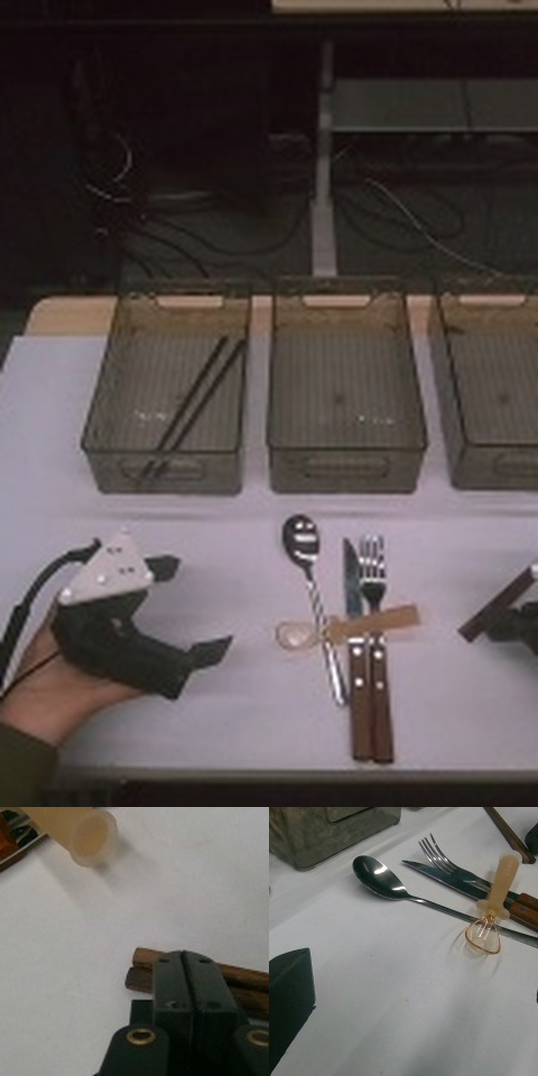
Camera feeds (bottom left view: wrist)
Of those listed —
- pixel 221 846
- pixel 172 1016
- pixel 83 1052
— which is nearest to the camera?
pixel 172 1016

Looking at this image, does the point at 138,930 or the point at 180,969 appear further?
the point at 138,930

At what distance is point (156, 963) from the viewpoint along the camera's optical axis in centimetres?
9.2

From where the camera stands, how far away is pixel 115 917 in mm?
131

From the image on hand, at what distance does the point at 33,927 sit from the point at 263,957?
8.4 cm

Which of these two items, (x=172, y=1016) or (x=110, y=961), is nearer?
(x=172, y=1016)

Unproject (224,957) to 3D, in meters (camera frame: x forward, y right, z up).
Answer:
(0.116, 0.030, -0.005)

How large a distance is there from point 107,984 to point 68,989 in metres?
0.01

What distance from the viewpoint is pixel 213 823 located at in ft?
0.46

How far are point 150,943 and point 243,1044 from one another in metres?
0.07

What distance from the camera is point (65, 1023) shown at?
11.6 centimetres

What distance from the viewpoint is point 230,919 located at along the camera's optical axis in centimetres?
12.1

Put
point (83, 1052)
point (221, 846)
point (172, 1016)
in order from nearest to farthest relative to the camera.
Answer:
point (172, 1016)
point (83, 1052)
point (221, 846)

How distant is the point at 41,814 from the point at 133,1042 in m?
0.10

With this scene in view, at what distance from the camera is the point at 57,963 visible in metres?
0.13

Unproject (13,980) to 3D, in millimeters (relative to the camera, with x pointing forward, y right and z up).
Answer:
(127, -43, -14)

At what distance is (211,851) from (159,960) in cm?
6.2

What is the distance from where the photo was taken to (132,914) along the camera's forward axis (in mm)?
130

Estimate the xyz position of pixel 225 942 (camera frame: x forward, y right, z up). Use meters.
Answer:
(0.118, 0.031, 0.000)

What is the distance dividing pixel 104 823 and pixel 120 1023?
0.229 ft

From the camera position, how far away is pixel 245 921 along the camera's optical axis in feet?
0.39

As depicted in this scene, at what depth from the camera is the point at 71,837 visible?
0.12 meters
